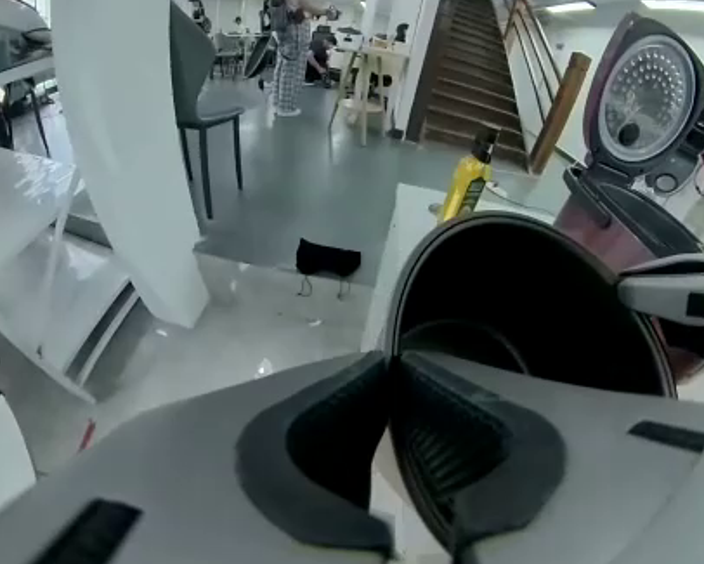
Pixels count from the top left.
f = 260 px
distance camera to the point at (533, 207)	63.8 inches
estimated depth of the point at (236, 153)	44.8 inches
farther target (the point at (569, 82), the point at (238, 72))	the point at (238, 72)
the point at (323, 290) camera range	40.8 inches
the point at (533, 207) to the point at (583, 195) dist	68.4 inches
the point at (365, 250) camera distance	45.1 inches
the point at (583, 195) depth	10.9 inches
